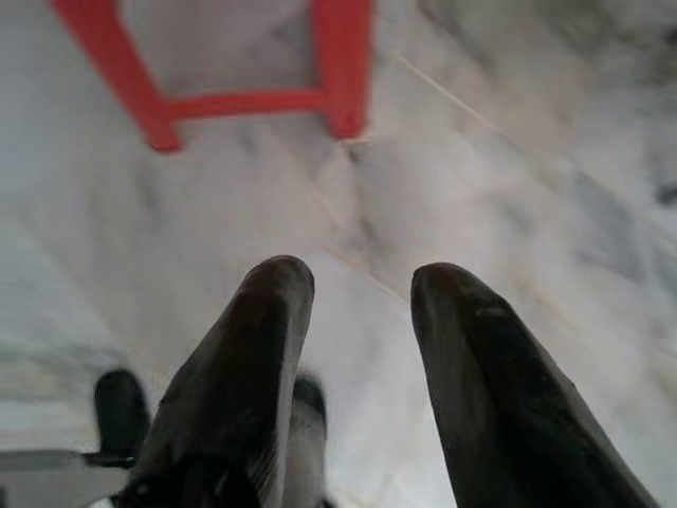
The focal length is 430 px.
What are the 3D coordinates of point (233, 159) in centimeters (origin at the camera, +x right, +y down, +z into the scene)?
(-16.3, -14.2, 66.7)

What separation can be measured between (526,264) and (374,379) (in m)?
0.302

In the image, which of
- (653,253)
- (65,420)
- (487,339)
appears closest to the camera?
(487,339)

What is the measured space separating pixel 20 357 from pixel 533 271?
0.791 metres

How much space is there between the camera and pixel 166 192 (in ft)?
2.152

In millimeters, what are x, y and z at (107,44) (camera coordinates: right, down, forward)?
(-218, -194, 402)

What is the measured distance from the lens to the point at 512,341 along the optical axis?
0.065 meters

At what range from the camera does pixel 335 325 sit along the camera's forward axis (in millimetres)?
653

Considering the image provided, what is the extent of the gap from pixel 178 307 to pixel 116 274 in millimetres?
105

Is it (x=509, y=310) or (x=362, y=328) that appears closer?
(x=509, y=310)

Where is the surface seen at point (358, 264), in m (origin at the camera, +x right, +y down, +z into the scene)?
(0.032, 0.021, 0.663)

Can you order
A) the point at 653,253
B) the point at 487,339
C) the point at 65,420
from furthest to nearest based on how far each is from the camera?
1. the point at 653,253
2. the point at 65,420
3. the point at 487,339

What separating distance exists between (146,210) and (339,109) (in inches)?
13.01

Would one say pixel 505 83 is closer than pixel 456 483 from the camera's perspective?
No

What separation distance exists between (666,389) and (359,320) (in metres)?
0.507

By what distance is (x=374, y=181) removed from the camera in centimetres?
67.5

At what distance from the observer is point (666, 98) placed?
852 millimetres

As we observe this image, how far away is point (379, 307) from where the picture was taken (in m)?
0.659

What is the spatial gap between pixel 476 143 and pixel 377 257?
0.840ft

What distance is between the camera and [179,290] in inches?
25.32

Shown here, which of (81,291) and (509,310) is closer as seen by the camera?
(509,310)

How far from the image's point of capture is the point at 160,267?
2.114 ft

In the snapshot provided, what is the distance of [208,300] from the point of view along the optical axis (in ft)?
2.115
